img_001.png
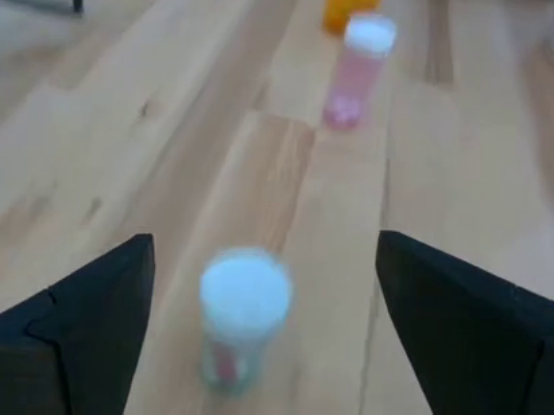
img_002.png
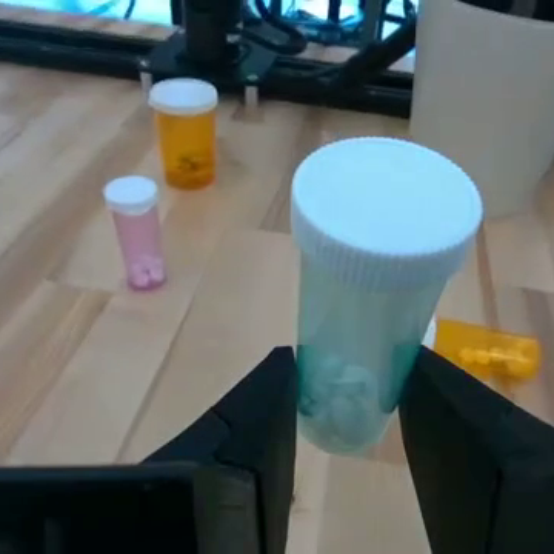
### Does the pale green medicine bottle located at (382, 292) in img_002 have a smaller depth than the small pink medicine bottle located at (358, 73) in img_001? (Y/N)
Y

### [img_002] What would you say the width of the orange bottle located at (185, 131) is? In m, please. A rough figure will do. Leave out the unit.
0.04

